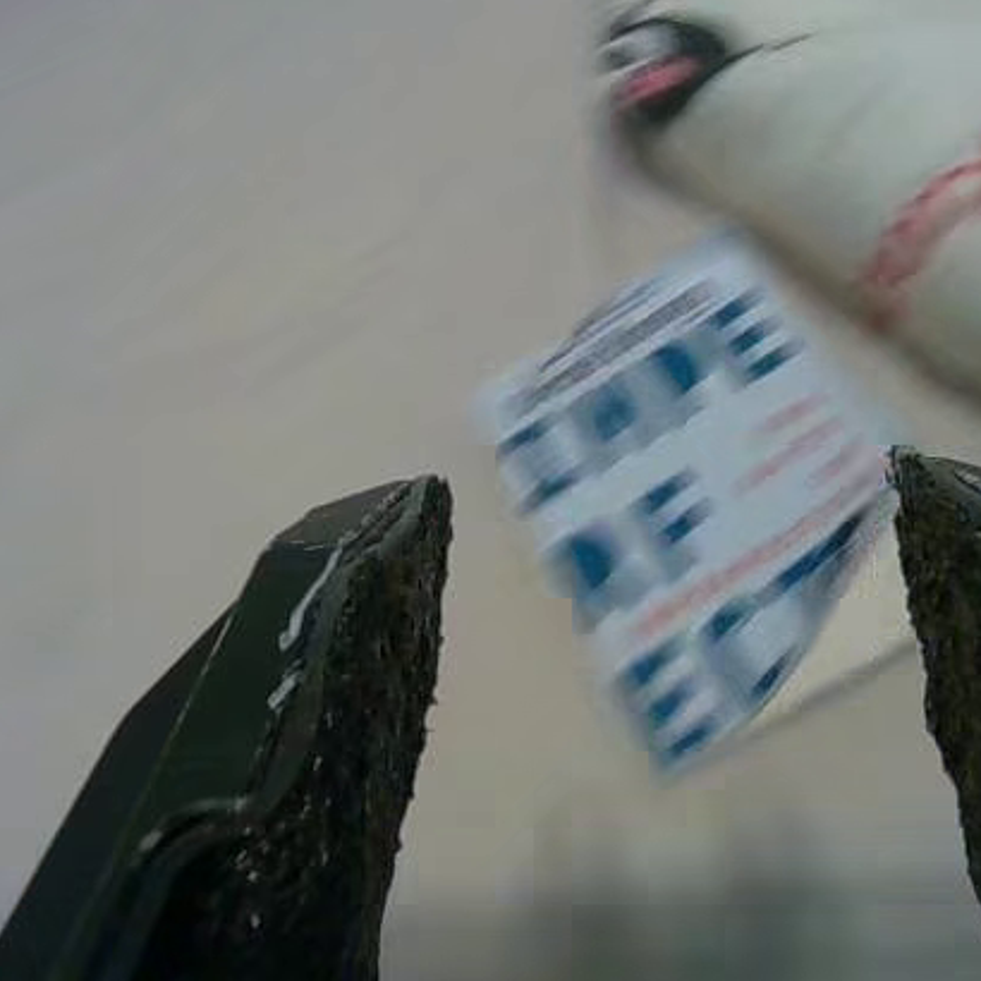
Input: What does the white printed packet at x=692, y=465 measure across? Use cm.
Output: 13.7 cm
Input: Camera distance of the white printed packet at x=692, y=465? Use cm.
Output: 38.7 cm
